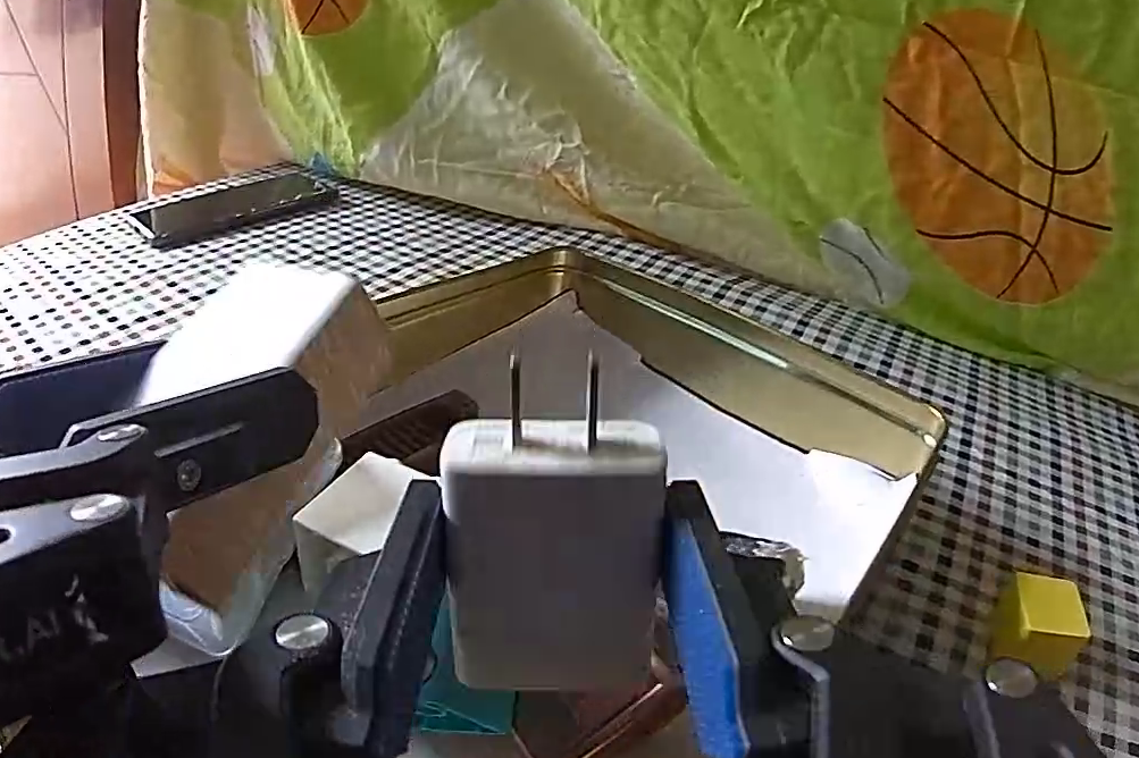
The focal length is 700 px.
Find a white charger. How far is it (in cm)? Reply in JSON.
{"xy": [555, 508], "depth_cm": 10.6}
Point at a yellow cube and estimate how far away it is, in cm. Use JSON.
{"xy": [1041, 626], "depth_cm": 16.5}
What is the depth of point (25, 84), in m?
0.700
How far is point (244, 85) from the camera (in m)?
0.586
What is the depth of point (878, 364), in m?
0.358
